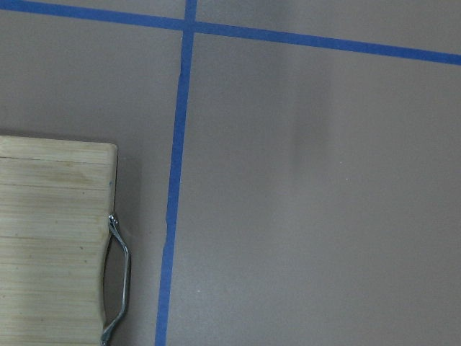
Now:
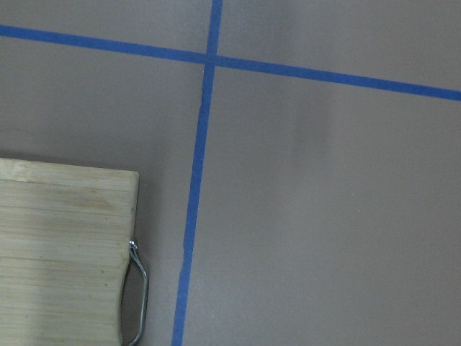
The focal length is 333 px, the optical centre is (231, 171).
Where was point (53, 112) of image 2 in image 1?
[25, 84]
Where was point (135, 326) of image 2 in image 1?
[119, 304]
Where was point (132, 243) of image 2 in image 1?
[111, 217]
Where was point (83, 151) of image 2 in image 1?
[57, 124]
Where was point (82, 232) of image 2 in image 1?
[59, 207]
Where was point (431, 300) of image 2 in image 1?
[422, 269]
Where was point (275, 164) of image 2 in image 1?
[259, 134]
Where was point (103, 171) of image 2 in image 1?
[78, 143]
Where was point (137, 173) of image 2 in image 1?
[114, 145]
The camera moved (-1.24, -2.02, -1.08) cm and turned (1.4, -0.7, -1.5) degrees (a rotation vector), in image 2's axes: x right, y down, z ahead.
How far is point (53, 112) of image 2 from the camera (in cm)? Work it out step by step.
In image 1: (25, 84)
Lens distortion: small
With the camera's turn undone = (25, 84) rotated by (-1.4, 0.7, 1.5) degrees = (34, 88)
Shift in y = 88 - 112 = -24 px
Pixels from centre = 88 - 171 = -83 px
Depth = (focal length * move down - pixels from centre * move ahead) / shift = (333 * (-2.02) - (-83) * (-1.08)) / (-24) = (-672.66 - 89.64) / (-24) = -762.3 / (-24) = 31.8 cm
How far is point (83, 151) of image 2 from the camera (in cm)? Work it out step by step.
In image 1: (57, 124)
Lens distortion: small
With the camera's turn undone = (57, 124) rotated by (-1.4, 0.7, 1.5) degrees = (64, 128)
Shift in y = 128 - 151 = -23 px
Pixels from centre = 128 - 171 = -43 px
Depth = (focal length * move down - pixels from centre * move ahead) / shift = (333 * (-2.02) - (-43) * (-1.08)) / (-23) = (-672.66 - 46.44) / (-23) = -719.1 / (-23) = 31.3 cm
